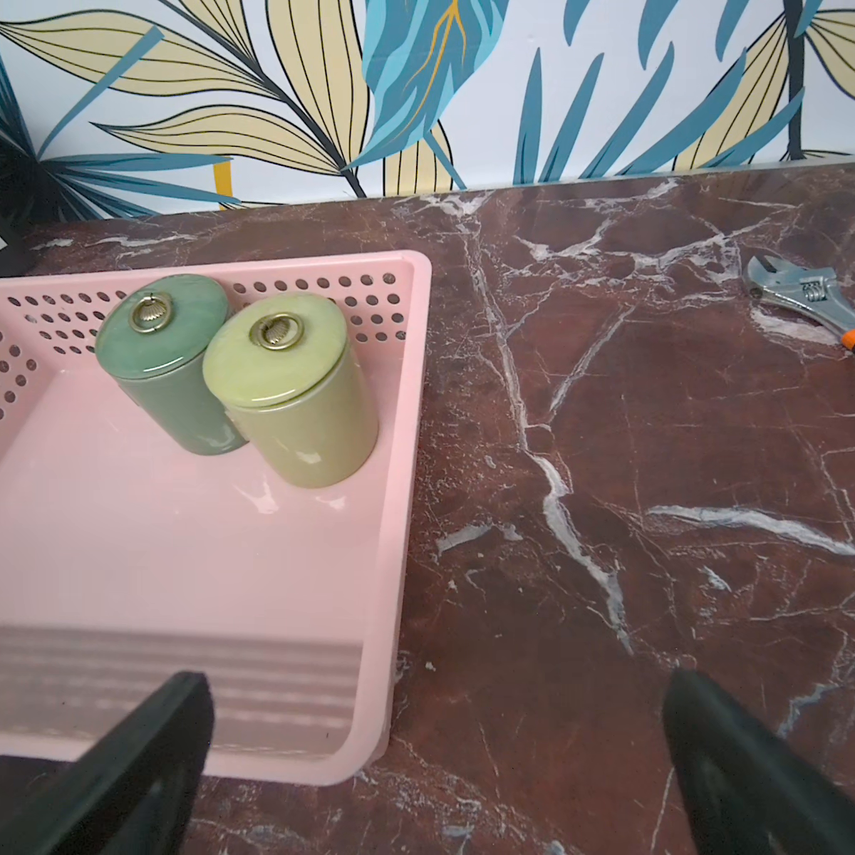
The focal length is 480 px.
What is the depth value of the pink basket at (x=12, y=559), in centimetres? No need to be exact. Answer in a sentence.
The distance from the camera to the pink basket at (x=12, y=559) is 31 centimeters.
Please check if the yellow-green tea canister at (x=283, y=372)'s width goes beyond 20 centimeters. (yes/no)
No
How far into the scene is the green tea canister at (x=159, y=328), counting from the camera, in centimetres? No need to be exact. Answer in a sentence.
The green tea canister at (x=159, y=328) sits 27 centimeters from the camera.
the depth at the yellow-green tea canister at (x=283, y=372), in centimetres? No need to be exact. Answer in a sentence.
The range from the camera to the yellow-green tea canister at (x=283, y=372) is 24 centimeters.
